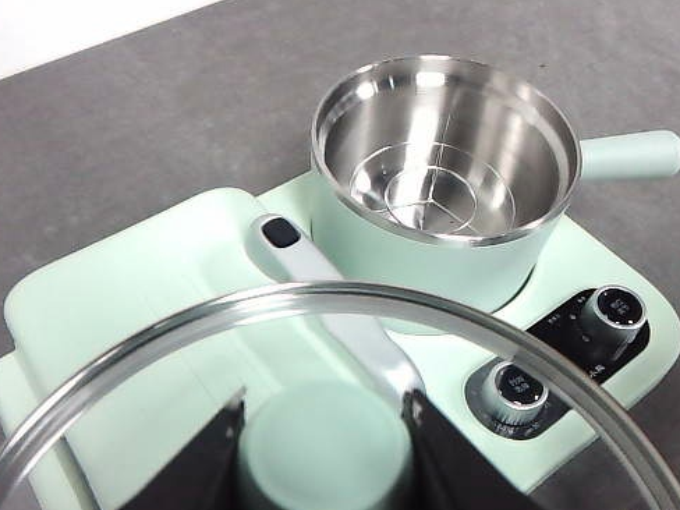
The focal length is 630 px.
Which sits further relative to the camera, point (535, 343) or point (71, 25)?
point (71, 25)

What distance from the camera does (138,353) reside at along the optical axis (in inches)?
6.60

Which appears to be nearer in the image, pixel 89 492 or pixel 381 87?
pixel 89 492

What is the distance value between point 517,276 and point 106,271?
24.5cm

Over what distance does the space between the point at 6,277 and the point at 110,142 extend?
0.510 feet

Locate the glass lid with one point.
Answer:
(121, 390)

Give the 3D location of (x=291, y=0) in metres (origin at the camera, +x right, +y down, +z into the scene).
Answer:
(-0.054, -0.283, 0.710)

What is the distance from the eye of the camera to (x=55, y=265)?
37.3 cm

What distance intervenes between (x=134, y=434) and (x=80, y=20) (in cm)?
47.4

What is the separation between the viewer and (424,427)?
0.103 meters

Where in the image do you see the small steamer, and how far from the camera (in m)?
(441, 173), 0.447 m

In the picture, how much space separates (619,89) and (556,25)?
115mm

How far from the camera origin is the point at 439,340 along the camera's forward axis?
388mm

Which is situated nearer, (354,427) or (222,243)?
(354,427)

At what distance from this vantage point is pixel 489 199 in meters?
0.433

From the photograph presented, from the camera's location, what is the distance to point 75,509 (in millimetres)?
303

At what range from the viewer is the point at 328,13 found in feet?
2.292

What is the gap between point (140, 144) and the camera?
1.838ft

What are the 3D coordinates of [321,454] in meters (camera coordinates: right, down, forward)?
(-0.003, 0.031, 0.099)
